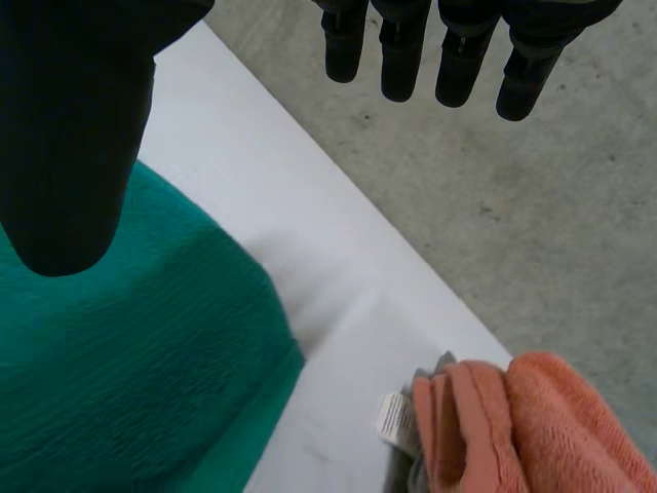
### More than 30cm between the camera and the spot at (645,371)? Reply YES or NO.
YES

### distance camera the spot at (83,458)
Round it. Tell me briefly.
Close to 15cm.

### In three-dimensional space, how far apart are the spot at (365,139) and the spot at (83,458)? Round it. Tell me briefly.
About 49cm apart.

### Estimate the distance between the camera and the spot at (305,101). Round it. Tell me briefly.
58cm from the camera.

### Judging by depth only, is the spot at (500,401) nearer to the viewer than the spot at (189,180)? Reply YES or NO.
YES

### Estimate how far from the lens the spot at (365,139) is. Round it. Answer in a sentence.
The depth is 56cm.

